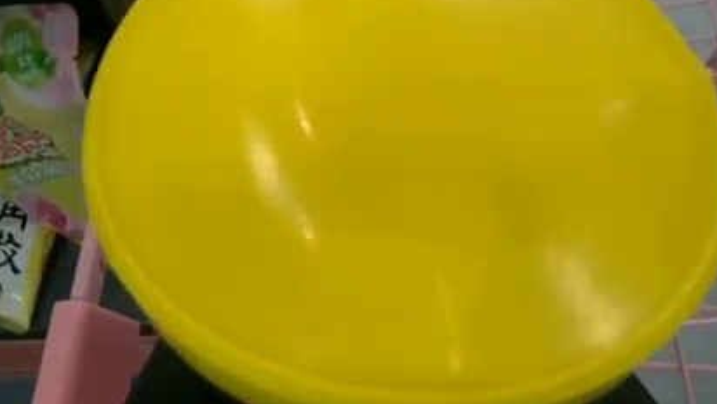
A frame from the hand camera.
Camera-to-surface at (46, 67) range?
28.1 centimeters
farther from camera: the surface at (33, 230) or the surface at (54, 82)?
the surface at (33, 230)
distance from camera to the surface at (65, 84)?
28.1 centimeters
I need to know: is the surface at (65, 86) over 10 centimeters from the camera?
yes
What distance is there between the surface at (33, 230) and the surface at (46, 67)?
22.0 centimeters
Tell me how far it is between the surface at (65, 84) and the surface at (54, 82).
0.7 centimeters
